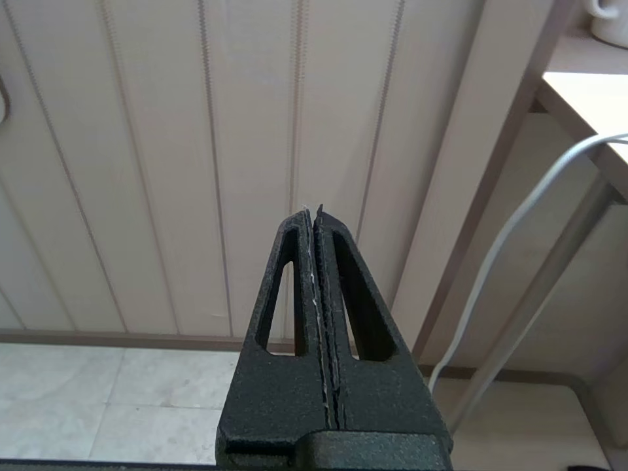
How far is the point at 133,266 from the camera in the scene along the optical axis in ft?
2.398

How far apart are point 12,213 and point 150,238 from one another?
22.2 centimetres

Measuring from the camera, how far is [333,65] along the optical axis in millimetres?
526

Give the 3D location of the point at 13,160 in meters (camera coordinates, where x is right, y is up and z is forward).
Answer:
(-0.439, 0.110, 0.581)

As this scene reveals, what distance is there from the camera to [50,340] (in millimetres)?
852

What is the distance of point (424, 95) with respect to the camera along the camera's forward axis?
55.6 cm

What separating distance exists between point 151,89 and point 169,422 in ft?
1.941

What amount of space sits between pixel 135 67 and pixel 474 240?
54.5 centimetres

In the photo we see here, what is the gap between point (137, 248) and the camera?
703 millimetres

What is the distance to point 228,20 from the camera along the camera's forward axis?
0.484 metres

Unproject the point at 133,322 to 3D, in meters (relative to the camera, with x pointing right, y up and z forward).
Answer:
(-0.369, -0.178, 0.834)

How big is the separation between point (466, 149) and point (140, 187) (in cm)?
45.3

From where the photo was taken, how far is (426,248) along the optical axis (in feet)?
2.072

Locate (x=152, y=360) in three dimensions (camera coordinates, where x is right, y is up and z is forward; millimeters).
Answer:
(-337, -260, 852)

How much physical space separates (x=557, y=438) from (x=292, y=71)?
84.8 centimetres

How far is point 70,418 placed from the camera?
75.6cm

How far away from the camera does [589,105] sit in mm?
336

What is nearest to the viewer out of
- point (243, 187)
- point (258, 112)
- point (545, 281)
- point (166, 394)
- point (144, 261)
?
point (545, 281)

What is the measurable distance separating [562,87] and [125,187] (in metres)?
0.552

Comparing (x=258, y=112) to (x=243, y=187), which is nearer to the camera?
(x=258, y=112)

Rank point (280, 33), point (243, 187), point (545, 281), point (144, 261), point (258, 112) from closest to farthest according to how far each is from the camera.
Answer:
point (545, 281)
point (280, 33)
point (258, 112)
point (243, 187)
point (144, 261)

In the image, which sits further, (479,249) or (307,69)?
(479,249)

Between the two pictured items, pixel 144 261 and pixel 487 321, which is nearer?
pixel 144 261
